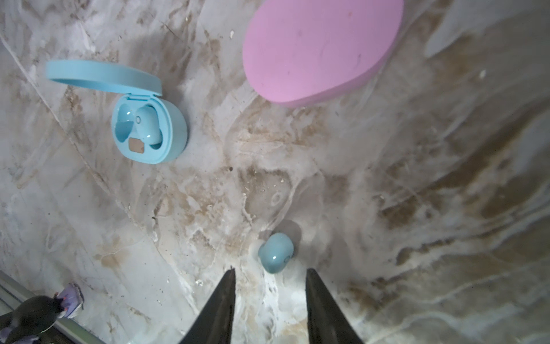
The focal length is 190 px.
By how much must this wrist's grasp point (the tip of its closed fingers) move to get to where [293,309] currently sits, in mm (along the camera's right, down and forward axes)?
(15, 28, 21)

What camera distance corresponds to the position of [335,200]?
3.87 inches

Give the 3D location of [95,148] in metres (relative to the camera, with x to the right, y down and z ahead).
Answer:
(-0.162, -0.019, 0.178)

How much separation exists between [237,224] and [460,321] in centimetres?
11.5

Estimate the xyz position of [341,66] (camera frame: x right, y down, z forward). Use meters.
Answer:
(0.025, -0.034, 0.068)

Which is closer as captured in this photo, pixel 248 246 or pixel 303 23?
pixel 303 23

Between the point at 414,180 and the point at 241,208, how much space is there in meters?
0.092

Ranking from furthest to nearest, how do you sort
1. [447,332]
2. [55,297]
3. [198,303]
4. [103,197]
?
1. [55,297]
2. [103,197]
3. [198,303]
4. [447,332]

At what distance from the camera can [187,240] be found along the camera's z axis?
14.4 centimetres

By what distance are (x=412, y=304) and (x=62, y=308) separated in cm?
32.9

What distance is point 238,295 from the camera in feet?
0.430

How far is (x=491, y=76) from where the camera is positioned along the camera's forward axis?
71 millimetres

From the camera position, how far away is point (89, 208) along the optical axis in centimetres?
19.5

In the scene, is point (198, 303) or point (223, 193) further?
point (198, 303)

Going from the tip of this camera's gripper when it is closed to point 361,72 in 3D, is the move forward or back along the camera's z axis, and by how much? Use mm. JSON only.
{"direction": "back", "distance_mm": 28}

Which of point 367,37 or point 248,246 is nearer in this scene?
point 367,37

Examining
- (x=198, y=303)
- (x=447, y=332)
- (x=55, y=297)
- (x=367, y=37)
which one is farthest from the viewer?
(x=55, y=297)

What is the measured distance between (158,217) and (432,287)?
0.579ft

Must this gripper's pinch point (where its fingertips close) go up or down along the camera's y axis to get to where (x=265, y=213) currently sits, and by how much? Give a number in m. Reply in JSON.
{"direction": "up", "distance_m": 0.026}

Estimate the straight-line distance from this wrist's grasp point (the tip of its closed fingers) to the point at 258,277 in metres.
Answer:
0.032

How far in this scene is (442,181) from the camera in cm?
8.0

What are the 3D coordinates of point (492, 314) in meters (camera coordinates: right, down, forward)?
(0.091, 0.055, 0.079)

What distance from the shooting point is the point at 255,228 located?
12.0 centimetres

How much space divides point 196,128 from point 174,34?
0.194 ft

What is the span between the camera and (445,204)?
3.18 inches

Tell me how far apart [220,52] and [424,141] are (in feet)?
0.376

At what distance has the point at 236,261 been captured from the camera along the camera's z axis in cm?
12.8
